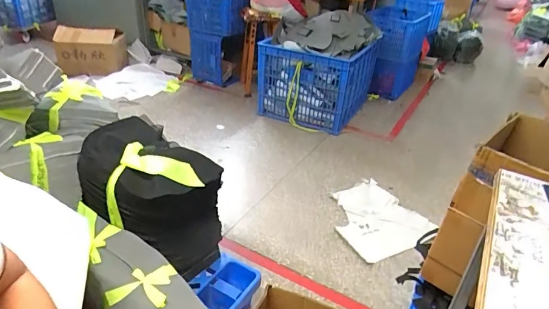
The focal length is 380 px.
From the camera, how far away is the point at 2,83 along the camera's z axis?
99.3 centimetres

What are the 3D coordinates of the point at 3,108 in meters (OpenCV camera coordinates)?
(-0.736, -0.125, 1.045)

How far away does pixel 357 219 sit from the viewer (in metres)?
1.742

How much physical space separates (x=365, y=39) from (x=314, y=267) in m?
1.818

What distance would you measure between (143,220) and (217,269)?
0.335 meters

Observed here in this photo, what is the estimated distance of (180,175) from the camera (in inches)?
41.75

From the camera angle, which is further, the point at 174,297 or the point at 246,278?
the point at 246,278

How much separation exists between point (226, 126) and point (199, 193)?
1.485 m

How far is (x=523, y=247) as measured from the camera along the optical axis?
0.564 m

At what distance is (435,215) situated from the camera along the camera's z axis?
1976 millimetres

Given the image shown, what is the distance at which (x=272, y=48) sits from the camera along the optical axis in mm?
2280

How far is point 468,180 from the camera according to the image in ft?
2.888

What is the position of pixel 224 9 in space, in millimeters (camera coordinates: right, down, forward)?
(-361, -1044, 2773)

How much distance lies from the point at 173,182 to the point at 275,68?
1.481 meters

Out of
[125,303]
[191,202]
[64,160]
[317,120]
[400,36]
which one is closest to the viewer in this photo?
[125,303]

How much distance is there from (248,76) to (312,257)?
1.638 meters

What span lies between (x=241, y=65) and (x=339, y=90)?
875mm

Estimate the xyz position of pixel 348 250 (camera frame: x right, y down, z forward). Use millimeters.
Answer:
(296, 386, 1542)

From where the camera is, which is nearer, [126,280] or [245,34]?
[126,280]

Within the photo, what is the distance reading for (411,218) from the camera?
1730 millimetres

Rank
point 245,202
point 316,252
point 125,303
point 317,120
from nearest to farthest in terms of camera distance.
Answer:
point 125,303 < point 316,252 < point 245,202 < point 317,120

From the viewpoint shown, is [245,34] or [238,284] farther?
[245,34]

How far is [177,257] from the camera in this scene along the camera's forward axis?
1.093m
